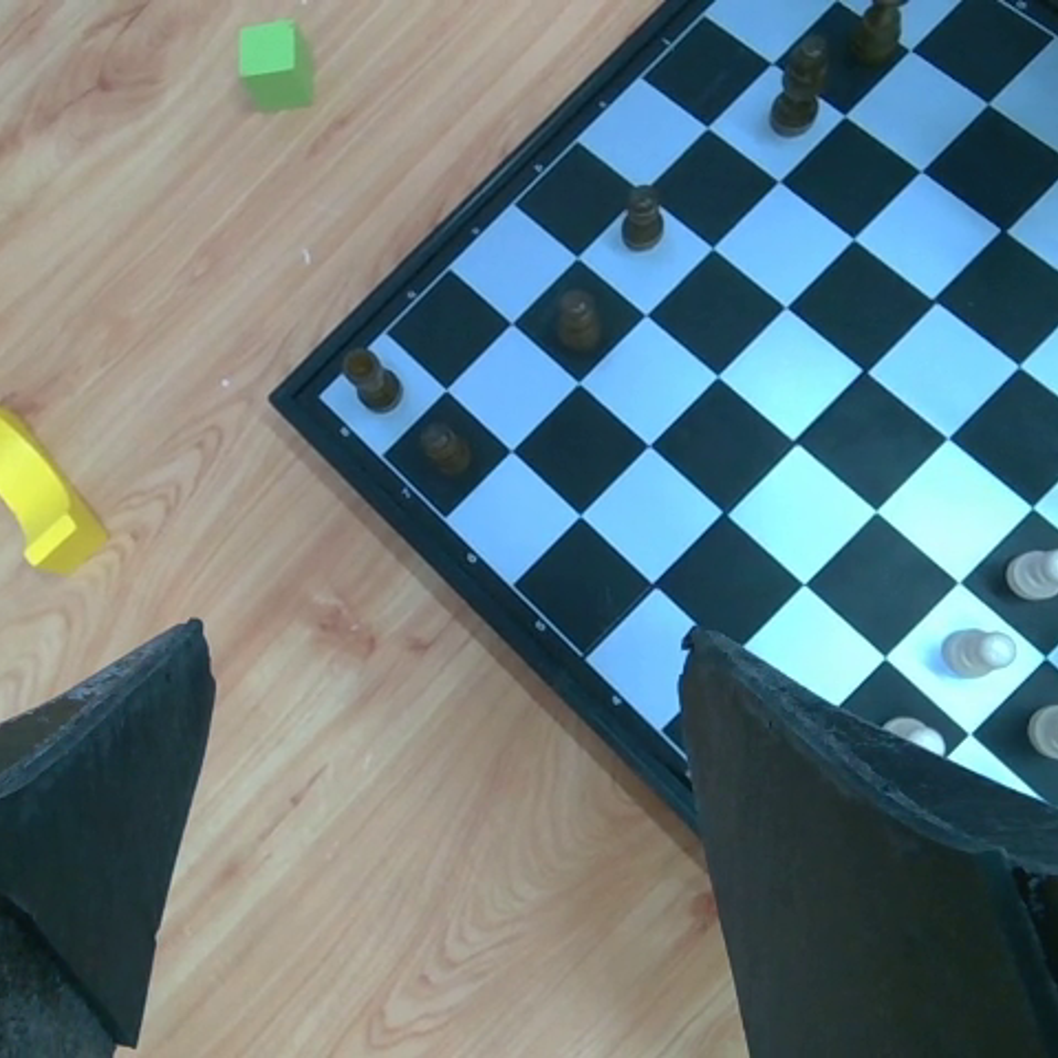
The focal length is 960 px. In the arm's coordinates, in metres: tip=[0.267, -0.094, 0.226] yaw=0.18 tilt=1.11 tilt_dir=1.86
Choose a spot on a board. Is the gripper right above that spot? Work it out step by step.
Board: at (913, 325)
Spot straight below the gripper: (564, 702)
Error right in the image ≈ 0.127 m
Error up in the image ≈ 0.132 m
Image right, in the arm's axes = (cos(yaw), sin(yaw)) = (cos(0.18), sin(0.18)) = (0.984, 0.179)
Image up, in the arm's axes = (-sin(yaw), cos(yaw)) = (-0.179, 0.984)
Move = error right * image right + error up * image up = 0.127 * (0.984, 0.179) + 0.132 * (-0.179, 0.984) = (0.101, 0.153) m
Goal = tip + move = (0.267, -0.094) + (0.101, 0.153) = (0.368, 0.059) m
Length of the move = sqrt(0.101^2 + 0.153^2) = 0.183 m
Lined up (within 0.02 m)? 0.183 >= 0.02, so no
